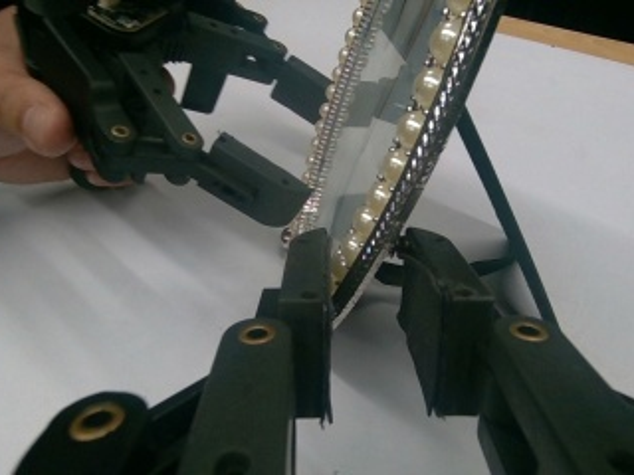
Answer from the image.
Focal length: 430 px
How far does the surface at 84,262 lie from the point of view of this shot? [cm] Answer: Approximately 21.8 cm.
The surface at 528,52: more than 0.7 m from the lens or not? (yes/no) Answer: no
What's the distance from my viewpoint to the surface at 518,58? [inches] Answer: Estimated at 13.7 in.
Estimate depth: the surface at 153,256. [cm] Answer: The depth is 21.8 cm.
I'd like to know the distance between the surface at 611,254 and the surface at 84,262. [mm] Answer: Just about 261 mm.
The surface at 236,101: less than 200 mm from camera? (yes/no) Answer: no
